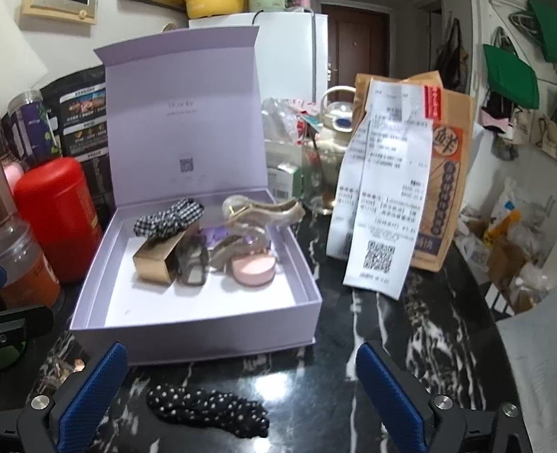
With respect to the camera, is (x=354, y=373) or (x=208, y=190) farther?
(x=208, y=190)

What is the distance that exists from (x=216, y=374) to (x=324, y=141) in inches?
16.14

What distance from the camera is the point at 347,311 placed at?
0.285 meters

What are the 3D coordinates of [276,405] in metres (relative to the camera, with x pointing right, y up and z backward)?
(0.002, -0.145, -0.194)

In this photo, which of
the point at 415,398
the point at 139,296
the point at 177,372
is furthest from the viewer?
the point at 139,296

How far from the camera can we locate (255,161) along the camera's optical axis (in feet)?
1.264

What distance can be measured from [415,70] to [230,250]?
3370mm

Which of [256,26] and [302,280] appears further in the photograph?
[256,26]

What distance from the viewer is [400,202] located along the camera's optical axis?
0.294 metres

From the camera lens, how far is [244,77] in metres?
0.359

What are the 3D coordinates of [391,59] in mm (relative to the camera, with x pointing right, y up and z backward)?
(1529, 2190, -2956)

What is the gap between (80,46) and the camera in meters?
0.430

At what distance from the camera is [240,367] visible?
0.223 metres

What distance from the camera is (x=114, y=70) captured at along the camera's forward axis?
310mm

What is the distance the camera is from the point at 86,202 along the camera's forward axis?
0.288 metres

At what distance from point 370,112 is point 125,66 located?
33.7cm

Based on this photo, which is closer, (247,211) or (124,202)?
(247,211)

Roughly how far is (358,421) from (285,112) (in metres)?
0.491

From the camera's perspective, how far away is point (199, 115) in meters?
0.355

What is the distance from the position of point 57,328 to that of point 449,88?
93.49 inches

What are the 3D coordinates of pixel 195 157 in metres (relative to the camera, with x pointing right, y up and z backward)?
(-0.111, 0.097, -0.364)

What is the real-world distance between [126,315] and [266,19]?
3.323 feet

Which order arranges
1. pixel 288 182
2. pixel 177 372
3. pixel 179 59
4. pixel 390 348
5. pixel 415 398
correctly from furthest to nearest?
1. pixel 288 182
2. pixel 179 59
3. pixel 390 348
4. pixel 177 372
5. pixel 415 398
